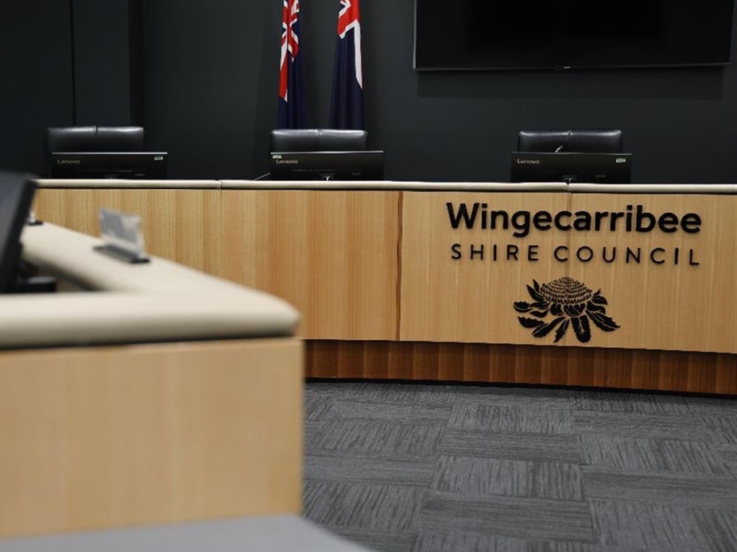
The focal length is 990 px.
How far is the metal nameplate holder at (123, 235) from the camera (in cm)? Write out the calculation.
Edge pixels: (124, 212), (124, 260)
Real size: about 6.3 cm
Size in the image = 260 - 212 = 48 px
Distance = focal length * real size / size in the image = 990 * 6.3 / 48 = 129.9 cm
